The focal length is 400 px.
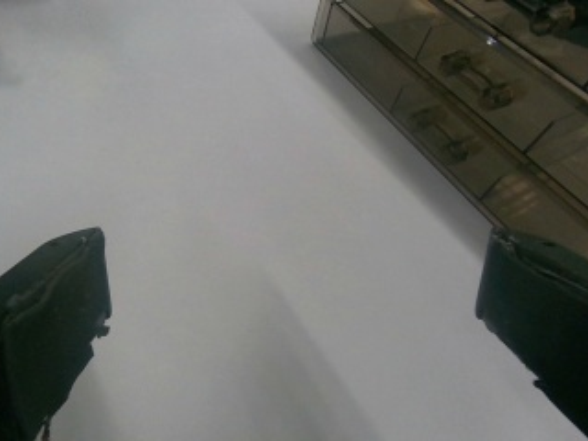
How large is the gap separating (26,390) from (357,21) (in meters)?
0.239

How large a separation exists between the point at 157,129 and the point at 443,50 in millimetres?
149

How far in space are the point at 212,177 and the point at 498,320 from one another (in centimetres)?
14.4

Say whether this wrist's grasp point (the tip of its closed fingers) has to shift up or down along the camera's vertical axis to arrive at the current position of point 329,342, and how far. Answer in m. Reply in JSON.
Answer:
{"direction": "down", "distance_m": 0.042}

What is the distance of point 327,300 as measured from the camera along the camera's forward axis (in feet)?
0.561

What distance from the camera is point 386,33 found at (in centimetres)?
22.1

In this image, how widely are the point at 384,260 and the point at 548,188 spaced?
0.245 feet

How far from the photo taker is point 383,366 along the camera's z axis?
159 mm

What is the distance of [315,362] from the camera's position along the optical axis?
0.155 m

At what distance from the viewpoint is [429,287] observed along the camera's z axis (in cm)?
18.3

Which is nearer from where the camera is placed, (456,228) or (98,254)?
(98,254)

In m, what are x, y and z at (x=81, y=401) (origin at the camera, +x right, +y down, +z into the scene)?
(-0.074, 0.063, 0.132)

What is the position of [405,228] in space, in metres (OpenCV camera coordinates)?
(0.053, 0.004, 0.199)

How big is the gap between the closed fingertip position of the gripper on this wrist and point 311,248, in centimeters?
7.2

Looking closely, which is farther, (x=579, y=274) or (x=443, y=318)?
(x=443, y=318)

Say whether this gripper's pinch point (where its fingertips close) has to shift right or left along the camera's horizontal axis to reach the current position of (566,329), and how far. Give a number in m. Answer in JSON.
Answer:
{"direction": "right", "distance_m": 0.048}

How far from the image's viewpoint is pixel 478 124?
0.195 meters

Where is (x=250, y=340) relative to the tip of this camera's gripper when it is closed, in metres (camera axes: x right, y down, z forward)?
(-0.016, 0.041, 0.043)

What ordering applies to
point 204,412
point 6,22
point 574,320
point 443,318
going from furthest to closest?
point 6,22, point 443,318, point 204,412, point 574,320

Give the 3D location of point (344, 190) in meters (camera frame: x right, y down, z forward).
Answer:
(0.025, -0.015, 0.207)

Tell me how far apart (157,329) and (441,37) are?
0.602 ft

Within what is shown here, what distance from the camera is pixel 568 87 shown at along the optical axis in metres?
0.161

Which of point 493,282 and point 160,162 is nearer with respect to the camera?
point 493,282

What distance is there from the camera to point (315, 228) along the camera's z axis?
0.624 ft

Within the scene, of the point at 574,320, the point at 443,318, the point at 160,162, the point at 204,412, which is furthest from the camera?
the point at 160,162

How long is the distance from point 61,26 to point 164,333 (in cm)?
22.1

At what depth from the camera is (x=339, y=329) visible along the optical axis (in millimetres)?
164
